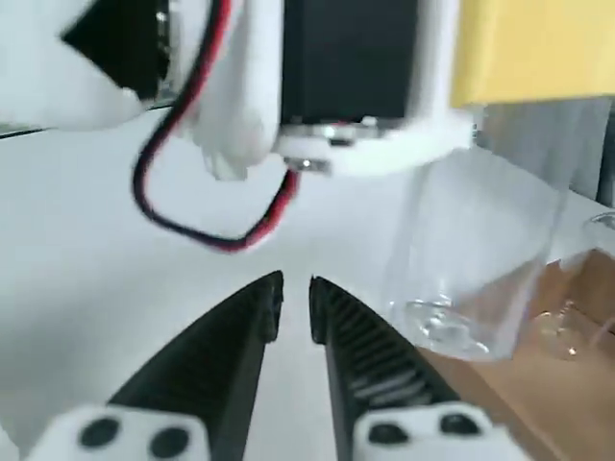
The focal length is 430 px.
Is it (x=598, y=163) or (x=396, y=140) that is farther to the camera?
(x=598, y=163)

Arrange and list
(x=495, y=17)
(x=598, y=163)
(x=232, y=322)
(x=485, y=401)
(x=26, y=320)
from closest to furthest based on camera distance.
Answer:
(x=495, y=17) < (x=232, y=322) < (x=485, y=401) < (x=26, y=320) < (x=598, y=163)

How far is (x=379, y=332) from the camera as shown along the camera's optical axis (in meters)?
0.108

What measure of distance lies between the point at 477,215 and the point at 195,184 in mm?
291

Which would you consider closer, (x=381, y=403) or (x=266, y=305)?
(x=381, y=403)

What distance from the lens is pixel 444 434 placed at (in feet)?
0.245

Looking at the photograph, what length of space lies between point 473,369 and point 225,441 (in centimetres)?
17.2

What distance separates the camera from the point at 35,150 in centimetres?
50.4

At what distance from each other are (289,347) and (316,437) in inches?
2.57

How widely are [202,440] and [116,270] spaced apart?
12.31 inches

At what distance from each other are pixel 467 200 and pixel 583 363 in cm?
20.8

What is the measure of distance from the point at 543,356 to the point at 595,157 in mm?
231

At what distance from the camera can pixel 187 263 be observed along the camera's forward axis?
1.189ft

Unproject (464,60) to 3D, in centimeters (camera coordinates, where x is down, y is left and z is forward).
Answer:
(-3.3, -2.9, 8.5)

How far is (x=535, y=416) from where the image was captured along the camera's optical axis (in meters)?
0.250

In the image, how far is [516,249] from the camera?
383 mm

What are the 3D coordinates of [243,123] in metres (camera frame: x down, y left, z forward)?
(-0.022, 0.015, 0.088)

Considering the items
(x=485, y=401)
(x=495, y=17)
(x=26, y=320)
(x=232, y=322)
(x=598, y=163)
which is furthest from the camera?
(x=598, y=163)

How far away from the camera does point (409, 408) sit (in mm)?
82

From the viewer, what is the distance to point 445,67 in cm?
8.7

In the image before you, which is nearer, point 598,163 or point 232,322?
point 232,322

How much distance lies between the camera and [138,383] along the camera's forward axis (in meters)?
0.087

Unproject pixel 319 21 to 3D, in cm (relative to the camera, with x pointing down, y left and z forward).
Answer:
(-3.9, -0.1, 8.1)
